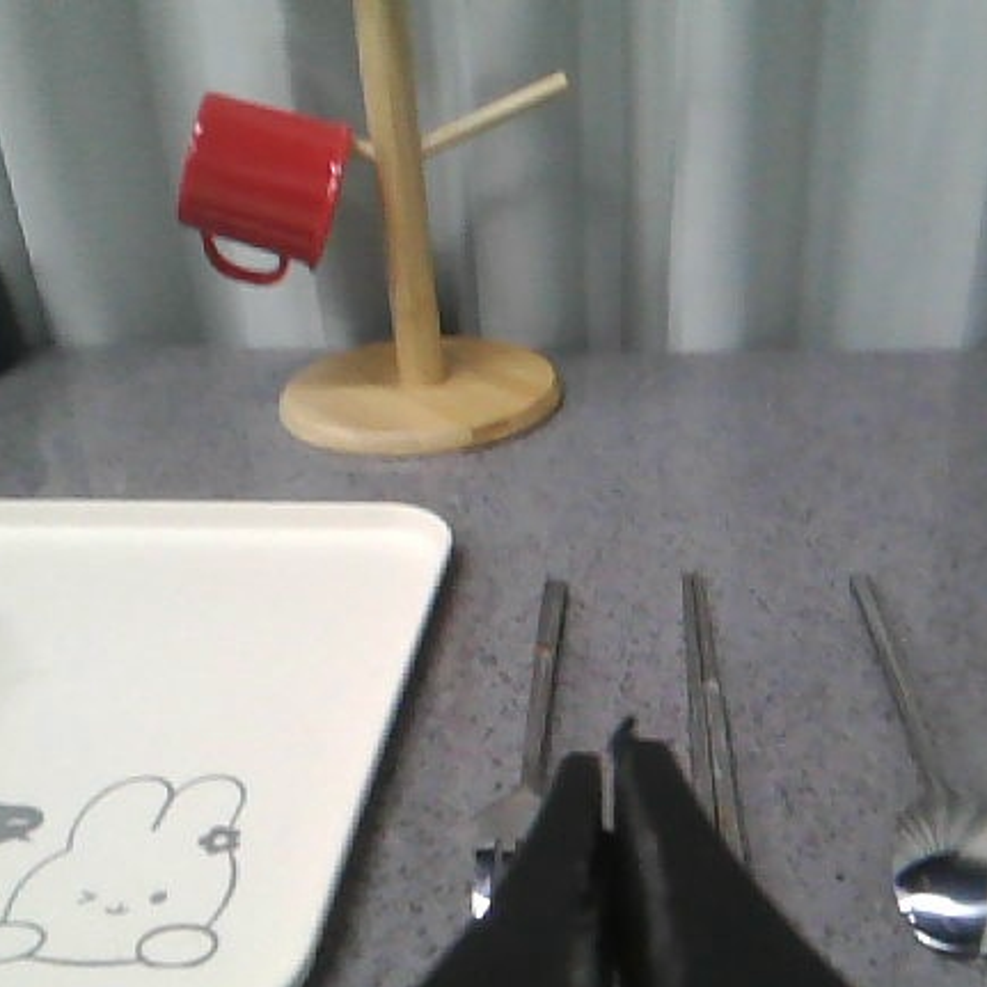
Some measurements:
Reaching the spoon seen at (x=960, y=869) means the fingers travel 9.5cm right, 12.5cm down and 15.9cm forward.
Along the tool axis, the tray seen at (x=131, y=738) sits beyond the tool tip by 21.8cm.
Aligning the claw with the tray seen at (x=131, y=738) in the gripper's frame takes 15.4cm left and 12.2cm down.
